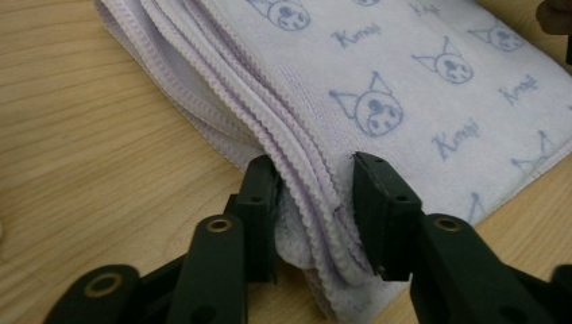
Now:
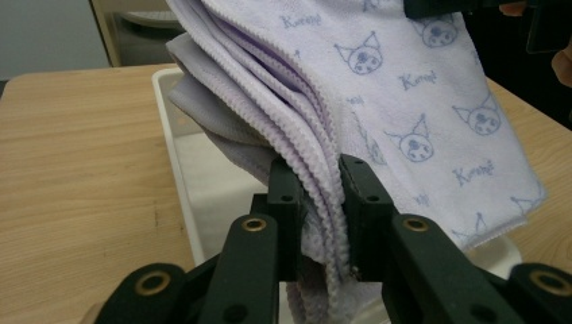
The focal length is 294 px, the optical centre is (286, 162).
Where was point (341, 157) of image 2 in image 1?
moved
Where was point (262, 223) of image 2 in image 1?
on the gripper
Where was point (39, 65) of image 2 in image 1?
out of view
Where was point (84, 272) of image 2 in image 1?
out of view
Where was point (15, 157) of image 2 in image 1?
out of view
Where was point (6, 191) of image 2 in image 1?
out of view
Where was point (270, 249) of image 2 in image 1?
on the gripper
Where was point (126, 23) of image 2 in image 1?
out of view
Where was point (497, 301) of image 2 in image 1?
on the gripper
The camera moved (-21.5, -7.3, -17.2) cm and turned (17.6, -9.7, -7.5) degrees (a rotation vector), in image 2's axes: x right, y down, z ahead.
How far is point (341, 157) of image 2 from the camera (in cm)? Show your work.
Same point in image 1: it moved, so can't triangulate
Depth by eye ≈ 10.5 cm
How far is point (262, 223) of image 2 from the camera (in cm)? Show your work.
Same point in image 1: it moves with the camera, so can't triangulate
Depth by eye ≈ 7.1 cm
